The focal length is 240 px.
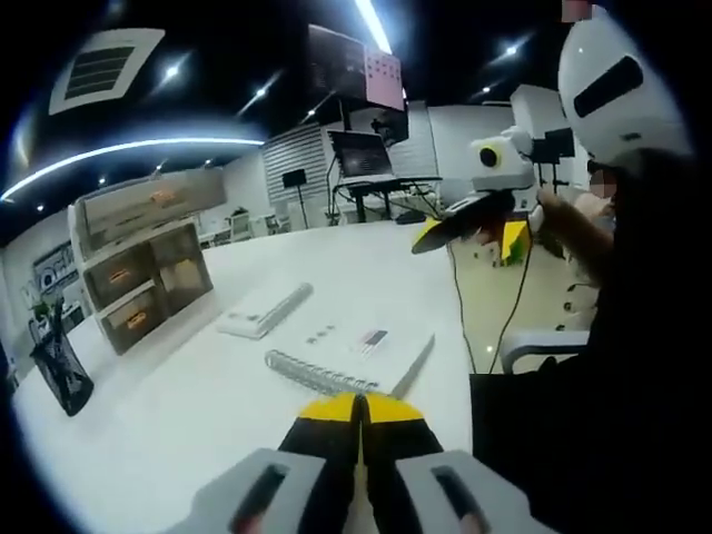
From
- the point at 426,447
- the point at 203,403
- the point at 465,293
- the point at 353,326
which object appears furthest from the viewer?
the point at 465,293

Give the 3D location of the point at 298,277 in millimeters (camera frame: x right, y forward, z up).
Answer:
(-101, 376, 7)

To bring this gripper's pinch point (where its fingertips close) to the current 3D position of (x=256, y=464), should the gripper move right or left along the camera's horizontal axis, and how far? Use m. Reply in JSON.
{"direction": "left", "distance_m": 0.027}

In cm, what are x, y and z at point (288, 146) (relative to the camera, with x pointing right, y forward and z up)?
(-163.4, 452.4, 309.4)

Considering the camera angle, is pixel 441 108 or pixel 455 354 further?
pixel 441 108

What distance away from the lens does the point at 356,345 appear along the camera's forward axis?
0.587ft

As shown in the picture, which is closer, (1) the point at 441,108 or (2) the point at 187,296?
(2) the point at 187,296

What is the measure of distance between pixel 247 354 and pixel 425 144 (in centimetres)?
479.4

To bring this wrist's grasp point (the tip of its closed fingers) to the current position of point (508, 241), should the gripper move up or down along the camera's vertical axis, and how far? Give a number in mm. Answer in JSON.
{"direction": "up", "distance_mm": 82}

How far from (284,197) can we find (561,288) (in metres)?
5.335

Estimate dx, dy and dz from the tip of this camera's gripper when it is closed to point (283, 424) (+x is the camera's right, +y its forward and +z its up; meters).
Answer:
(-0.047, 0.000, -0.041)

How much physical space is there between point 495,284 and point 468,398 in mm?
2157

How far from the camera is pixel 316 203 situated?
481.2cm

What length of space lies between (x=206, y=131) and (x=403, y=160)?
386.4 centimetres

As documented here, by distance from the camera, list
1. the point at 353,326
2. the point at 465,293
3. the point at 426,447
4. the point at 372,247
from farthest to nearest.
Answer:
1. the point at 465,293
2. the point at 372,247
3. the point at 353,326
4. the point at 426,447

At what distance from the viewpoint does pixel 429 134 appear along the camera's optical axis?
376.8 cm

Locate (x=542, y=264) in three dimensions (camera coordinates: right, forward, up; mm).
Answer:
(2111, 2119, 209)

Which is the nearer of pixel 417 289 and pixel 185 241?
pixel 417 289

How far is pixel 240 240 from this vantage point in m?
3.559

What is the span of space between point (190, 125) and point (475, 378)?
4.599 metres

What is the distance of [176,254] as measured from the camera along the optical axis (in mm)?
297

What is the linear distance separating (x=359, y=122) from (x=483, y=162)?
5040mm

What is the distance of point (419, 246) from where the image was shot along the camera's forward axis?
0.776ft

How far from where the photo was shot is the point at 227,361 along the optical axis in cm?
19.1

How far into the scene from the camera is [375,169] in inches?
37.11

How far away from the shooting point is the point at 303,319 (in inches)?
9.77

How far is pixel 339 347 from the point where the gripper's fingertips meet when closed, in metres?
0.055
